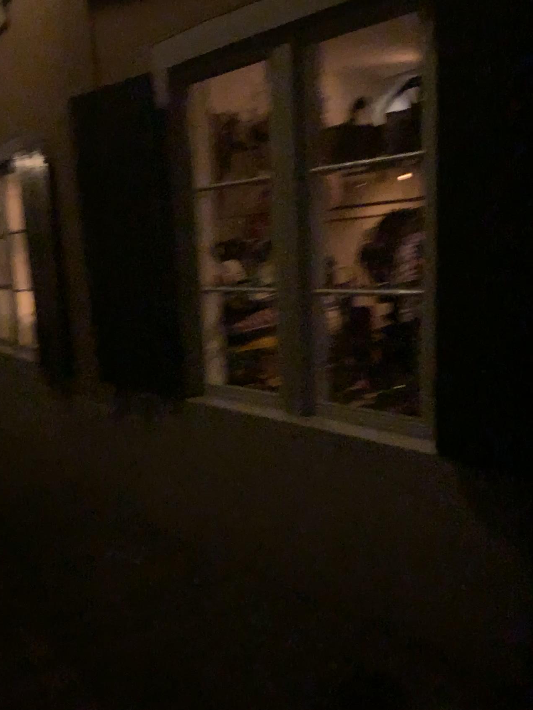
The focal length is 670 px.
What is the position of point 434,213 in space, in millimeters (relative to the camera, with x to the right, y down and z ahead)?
(538, -453, 2163)

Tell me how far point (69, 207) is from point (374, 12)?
2364 millimetres

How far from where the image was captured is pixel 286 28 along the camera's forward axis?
2.59 meters

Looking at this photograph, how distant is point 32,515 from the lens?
4.03m

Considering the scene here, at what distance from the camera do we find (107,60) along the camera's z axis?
3.38 meters

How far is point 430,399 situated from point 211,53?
5.81ft

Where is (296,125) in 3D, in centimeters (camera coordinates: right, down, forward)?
(12, -90, 265)

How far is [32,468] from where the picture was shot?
4835mm

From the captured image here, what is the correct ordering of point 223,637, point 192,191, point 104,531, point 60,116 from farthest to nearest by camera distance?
point 60,116 > point 104,531 > point 192,191 > point 223,637

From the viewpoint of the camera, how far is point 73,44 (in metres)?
3.69

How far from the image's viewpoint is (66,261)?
4.29 m

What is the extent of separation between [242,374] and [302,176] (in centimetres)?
116

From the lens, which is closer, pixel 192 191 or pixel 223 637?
pixel 223 637

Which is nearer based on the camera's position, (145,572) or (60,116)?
(145,572)

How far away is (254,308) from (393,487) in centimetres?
128

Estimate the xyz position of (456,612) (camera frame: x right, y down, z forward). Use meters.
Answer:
(0.67, 0.90, 2.36)

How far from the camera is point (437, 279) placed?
218cm

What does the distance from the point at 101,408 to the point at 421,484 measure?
229 centimetres

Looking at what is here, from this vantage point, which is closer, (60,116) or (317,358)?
(317,358)

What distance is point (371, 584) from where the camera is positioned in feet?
8.62

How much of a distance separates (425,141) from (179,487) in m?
2.09

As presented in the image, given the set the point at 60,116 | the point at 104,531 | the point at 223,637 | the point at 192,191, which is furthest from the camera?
the point at 60,116

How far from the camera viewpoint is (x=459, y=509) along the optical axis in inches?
90.1
